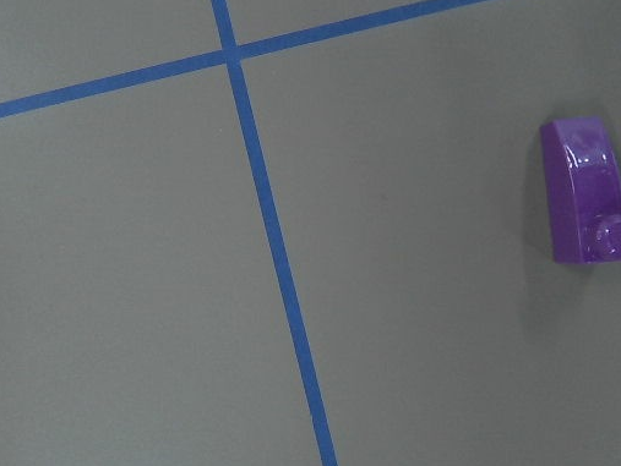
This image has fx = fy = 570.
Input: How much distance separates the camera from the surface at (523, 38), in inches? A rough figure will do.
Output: 16
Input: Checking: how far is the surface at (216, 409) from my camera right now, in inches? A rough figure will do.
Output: 15
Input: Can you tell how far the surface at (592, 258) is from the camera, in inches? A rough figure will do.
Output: 14
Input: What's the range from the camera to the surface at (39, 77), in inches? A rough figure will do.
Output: 15
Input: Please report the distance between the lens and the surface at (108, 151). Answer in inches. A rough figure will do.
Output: 15
